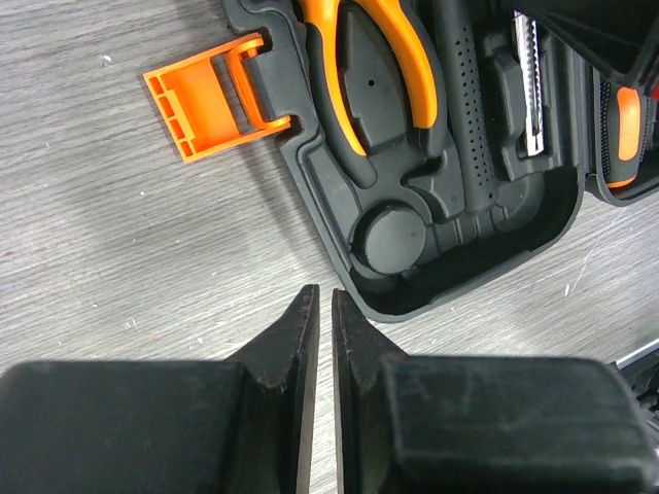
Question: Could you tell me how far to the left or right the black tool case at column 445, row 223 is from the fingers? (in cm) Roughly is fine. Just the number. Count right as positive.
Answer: 7

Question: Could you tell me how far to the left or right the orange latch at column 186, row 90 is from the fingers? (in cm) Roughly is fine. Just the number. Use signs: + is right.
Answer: -5

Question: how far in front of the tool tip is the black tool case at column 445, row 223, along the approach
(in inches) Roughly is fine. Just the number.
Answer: 3

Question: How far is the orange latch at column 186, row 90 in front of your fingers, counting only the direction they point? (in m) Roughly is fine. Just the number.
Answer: 0.07

